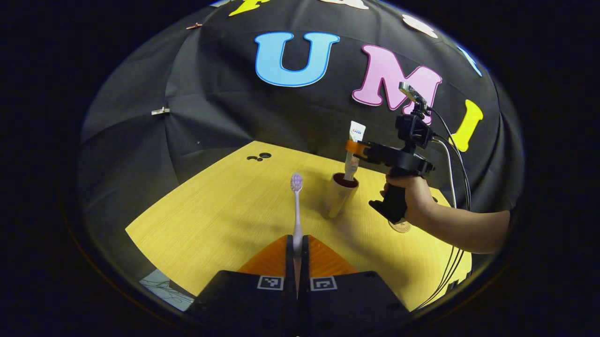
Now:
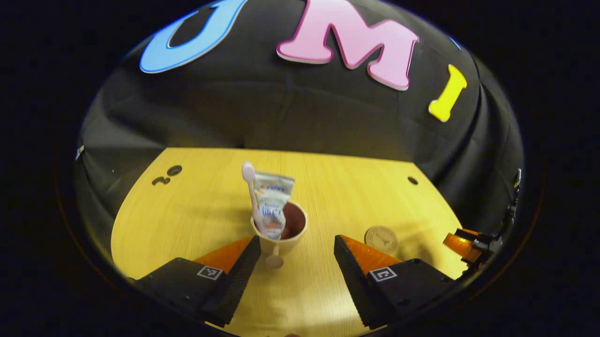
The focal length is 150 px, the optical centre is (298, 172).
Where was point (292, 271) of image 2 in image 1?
[339, 220]
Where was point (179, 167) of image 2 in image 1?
[268, 154]
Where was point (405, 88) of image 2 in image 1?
[428, 124]
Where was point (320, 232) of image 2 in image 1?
[360, 205]
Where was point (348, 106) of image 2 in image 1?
[389, 136]
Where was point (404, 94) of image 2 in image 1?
[428, 129]
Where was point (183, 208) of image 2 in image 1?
[272, 176]
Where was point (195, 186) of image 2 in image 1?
[281, 167]
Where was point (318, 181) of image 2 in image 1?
[363, 182]
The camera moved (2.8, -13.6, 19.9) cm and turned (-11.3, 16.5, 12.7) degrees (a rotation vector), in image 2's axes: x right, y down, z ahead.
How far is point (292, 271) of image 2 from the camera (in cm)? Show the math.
In image 1: (339, 220)
Lens distortion: too large to triangulate
Depth by eye ≈ 19.9 cm
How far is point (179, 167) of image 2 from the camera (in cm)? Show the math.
In image 1: (268, 154)
Lens distortion: too large to triangulate
Depth by eye ≈ 35.9 cm
